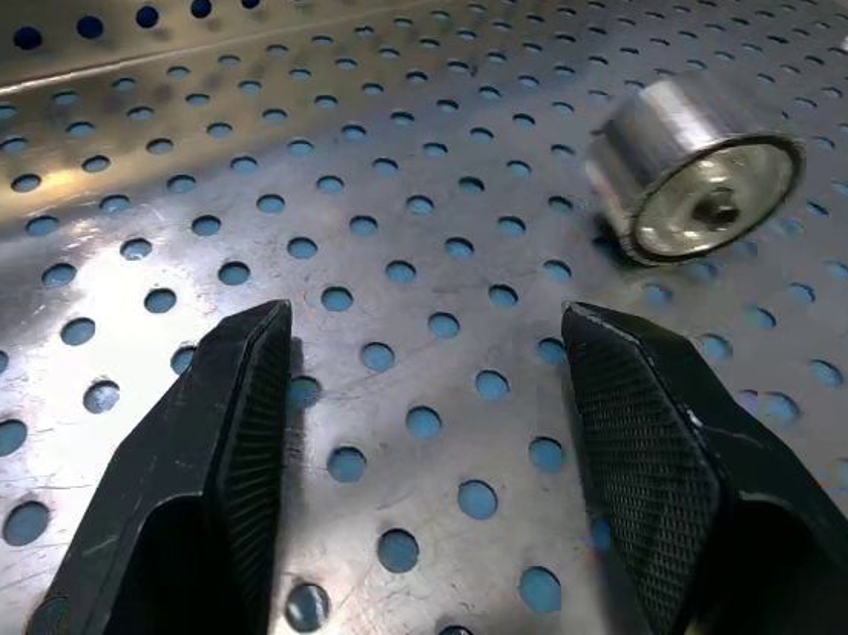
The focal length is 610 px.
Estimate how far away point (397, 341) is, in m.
0.12
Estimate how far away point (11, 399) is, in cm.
10.5
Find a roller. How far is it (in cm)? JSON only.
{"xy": [687, 183], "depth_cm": 12.5}
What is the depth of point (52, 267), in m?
0.13
